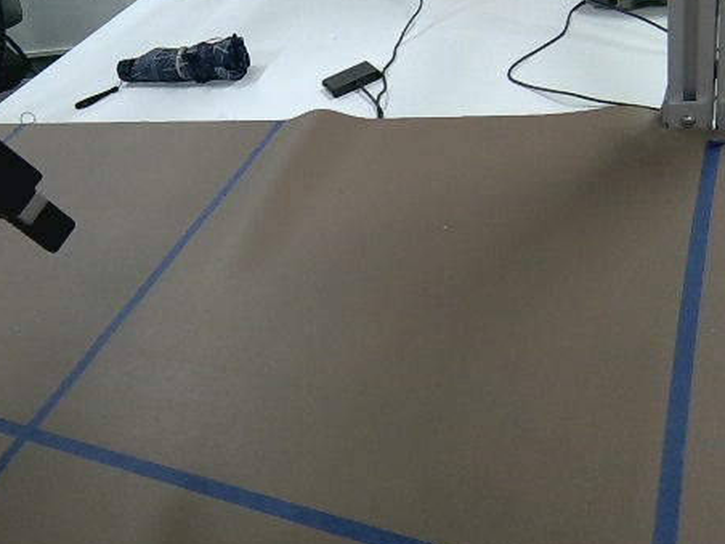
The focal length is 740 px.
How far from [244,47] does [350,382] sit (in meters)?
0.794

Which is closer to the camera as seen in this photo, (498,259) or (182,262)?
(498,259)

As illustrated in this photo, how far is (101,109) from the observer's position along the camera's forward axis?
3.857 ft

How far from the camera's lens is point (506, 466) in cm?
40.1

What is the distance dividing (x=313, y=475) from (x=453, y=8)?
88.5 centimetres

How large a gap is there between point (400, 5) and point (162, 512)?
0.965 meters

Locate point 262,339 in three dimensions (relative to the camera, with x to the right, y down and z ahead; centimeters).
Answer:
(-7.1, 4.7, 52.1)

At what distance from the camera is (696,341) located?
16.98 inches

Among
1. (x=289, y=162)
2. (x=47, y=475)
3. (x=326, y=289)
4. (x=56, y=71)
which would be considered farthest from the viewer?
(x=56, y=71)

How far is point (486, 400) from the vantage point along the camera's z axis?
0.436m

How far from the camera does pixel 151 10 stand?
151.8 centimetres

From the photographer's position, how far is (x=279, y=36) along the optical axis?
4.008 ft

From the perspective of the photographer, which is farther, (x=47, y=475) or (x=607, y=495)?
(x=47, y=475)

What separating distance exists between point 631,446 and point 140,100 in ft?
3.241

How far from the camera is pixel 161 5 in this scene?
153.1 cm

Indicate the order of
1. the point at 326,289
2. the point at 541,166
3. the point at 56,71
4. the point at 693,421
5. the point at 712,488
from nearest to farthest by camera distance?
the point at 712,488 < the point at 693,421 < the point at 326,289 < the point at 541,166 < the point at 56,71

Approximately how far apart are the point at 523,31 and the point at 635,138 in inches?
19.01

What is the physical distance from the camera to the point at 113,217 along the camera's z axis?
27.54 inches

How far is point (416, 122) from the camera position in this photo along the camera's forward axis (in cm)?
68.9

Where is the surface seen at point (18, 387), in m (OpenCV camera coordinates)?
(-0.259, 0.087, 0.547)

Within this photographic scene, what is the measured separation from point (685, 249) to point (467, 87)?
503mm

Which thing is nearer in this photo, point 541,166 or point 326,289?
point 326,289

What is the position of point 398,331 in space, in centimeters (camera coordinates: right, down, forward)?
(2.4, 3.9, 49.4)
